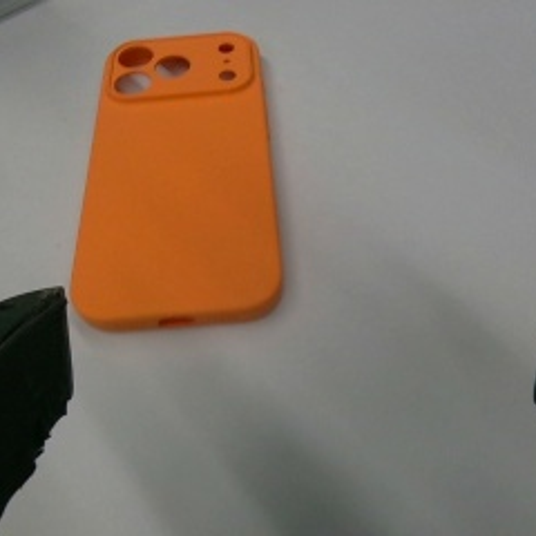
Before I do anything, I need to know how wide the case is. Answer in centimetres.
7.5 centimetres.
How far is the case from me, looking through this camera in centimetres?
19.2 centimetres.
